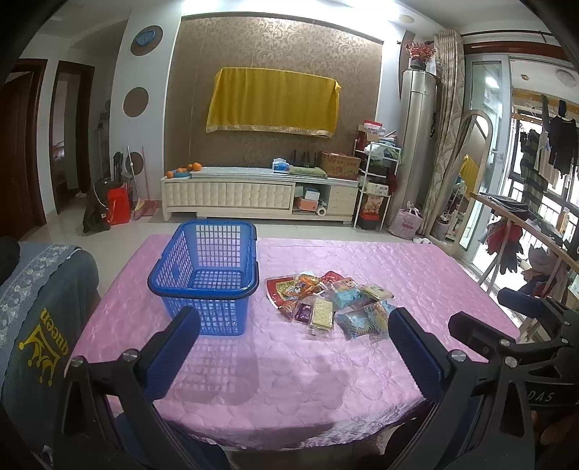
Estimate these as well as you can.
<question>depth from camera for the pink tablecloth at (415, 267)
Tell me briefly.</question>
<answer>The pink tablecloth at (415, 267) lies at roughly 674 millimeters from the camera.</answer>
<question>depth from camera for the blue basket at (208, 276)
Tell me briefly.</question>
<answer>The blue basket at (208, 276) lies at roughly 515 millimeters from the camera.</answer>
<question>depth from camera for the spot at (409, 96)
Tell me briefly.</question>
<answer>The spot at (409, 96) lies at roughly 1578 millimeters from the camera.</answer>
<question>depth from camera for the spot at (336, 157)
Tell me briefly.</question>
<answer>The spot at (336, 157) lies at roughly 1819 millimeters from the camera.</answer>
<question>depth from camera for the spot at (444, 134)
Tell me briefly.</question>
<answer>The spot at (444, 134) lies at roughly 1601 millimeters from the camera.</answer>
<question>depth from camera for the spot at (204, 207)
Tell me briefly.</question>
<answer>The spot at (204, 207) lies at roughly 1745 millimeters from the camera.</answer>
